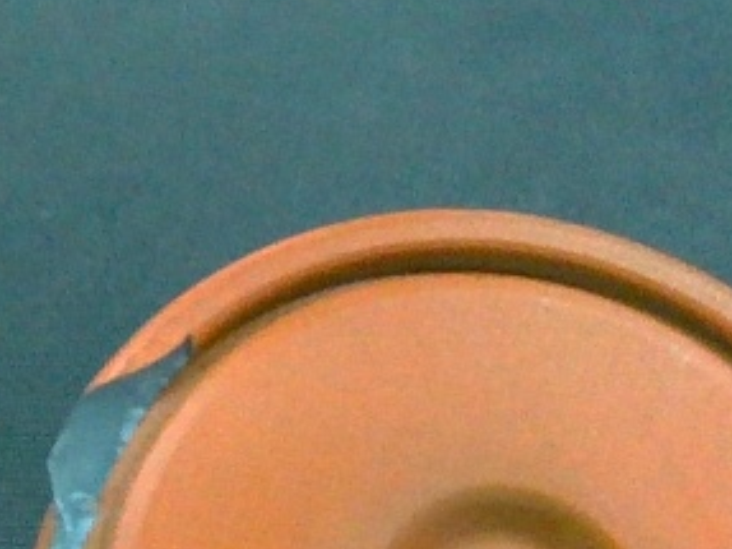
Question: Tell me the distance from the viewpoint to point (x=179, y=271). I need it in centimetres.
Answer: About 31.7 cm.

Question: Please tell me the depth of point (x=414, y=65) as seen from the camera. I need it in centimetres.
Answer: About 41.8 cm.

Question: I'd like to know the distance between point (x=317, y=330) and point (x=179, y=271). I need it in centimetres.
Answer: About 25.9 cm.

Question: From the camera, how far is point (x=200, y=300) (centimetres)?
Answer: About 6.4 cm.

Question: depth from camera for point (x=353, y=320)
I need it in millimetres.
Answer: About 65 mm.

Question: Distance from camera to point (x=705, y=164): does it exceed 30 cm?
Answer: Yes.

